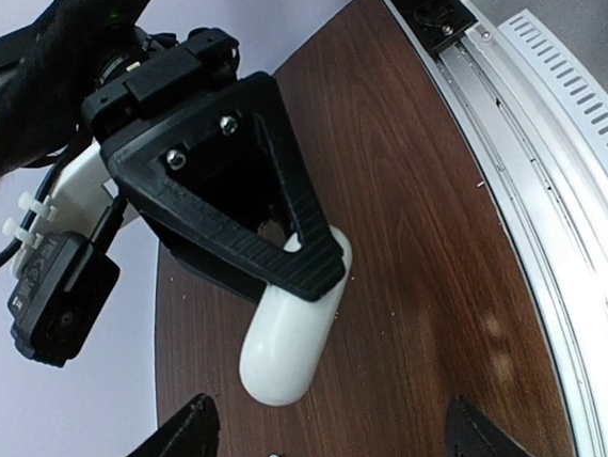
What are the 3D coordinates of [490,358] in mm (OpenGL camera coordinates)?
(136, -96, -228)

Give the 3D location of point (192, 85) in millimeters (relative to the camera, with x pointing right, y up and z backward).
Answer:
(-40, 50, -116)

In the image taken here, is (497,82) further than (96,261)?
Yes

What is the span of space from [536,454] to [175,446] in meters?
0.24

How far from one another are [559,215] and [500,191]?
0.05 metres

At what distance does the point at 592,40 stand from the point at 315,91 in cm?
37.2

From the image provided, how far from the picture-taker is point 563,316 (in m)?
0.20

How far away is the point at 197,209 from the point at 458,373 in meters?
0.24

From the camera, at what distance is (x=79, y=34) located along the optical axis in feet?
0.48

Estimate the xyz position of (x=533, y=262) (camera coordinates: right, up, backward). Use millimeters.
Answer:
(167, -24, -223)

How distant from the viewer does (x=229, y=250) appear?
103 millimetres

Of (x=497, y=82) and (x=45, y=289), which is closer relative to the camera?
(x=45, y=289)

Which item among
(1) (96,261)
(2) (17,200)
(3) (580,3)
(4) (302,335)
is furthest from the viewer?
(2) (17,200)

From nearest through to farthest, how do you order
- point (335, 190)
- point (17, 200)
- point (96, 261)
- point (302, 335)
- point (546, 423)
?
point (302, 335), point (96, 261), point (546, 423), point (335, 190), point (17, 200)

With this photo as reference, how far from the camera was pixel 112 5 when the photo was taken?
14.5 cm

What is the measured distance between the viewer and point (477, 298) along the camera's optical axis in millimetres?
250

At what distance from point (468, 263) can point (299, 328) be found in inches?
8.22

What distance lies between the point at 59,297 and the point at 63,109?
3.79 inches

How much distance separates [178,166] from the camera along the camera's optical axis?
0.11 m

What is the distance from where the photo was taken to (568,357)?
0.18 metres

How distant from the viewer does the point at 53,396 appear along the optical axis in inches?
20.56

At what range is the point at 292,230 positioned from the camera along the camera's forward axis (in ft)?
0.36

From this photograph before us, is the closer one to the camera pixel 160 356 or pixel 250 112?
pixel 250 112
